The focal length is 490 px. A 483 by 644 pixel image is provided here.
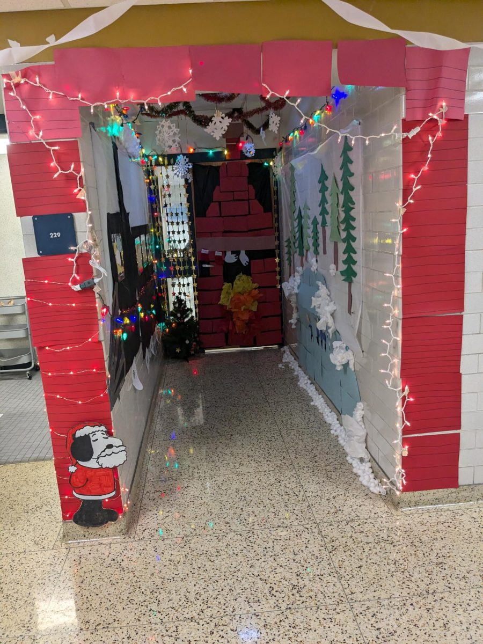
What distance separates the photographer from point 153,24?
2213 mm

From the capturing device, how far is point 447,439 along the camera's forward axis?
8.77ft

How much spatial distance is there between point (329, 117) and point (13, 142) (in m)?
2.13

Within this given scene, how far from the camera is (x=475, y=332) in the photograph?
8.45 ft

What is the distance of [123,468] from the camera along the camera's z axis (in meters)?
2.82

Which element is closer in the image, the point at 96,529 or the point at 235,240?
the point at 96,529

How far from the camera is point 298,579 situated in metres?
2.25

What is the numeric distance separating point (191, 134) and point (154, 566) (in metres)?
4.51

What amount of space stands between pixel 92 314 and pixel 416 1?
6.99 ft

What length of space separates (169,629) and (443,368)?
5.92 feet

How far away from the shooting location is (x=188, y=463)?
3.38 m

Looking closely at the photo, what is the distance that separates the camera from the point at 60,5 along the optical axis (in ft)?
7.02

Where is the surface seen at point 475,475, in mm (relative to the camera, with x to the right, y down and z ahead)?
(1294, 848, 2717)

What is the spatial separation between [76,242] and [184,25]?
1119mm

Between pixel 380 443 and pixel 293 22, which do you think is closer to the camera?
pixel 293 22

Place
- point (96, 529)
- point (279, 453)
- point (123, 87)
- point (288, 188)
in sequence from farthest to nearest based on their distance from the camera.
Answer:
point (288, 188), point (279, 453), point (96, 529), point (123, 87)

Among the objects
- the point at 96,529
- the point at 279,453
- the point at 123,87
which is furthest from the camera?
the point at 279,453

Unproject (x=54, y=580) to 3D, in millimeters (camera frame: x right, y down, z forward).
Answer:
(-899, 1245, 2359)

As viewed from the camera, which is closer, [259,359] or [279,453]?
[279,453]

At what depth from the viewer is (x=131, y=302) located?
3.63 m

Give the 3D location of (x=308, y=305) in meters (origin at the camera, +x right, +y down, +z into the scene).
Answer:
(0.61, -0.15, 4.48)

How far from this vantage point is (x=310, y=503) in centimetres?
284

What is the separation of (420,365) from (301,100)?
2638 millimetres
